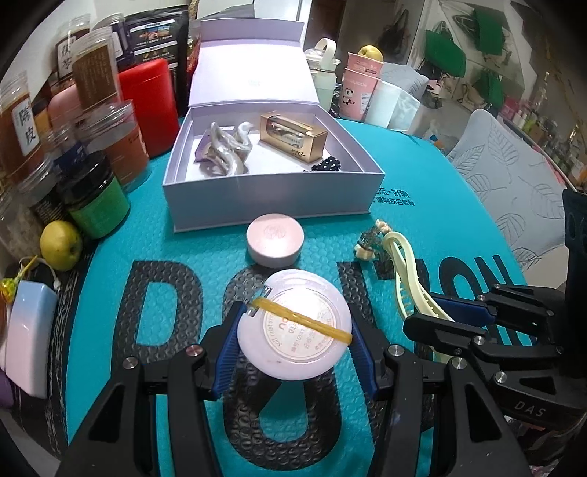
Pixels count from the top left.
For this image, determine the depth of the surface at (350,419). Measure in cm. 12.6
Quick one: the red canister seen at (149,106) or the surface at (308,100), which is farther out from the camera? surface at (308,100)
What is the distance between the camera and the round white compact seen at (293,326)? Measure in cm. 9.7
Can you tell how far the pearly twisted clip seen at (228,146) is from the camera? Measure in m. 0.243
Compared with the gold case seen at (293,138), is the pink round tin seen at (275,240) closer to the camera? yes
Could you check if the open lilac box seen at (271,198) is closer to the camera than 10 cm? no
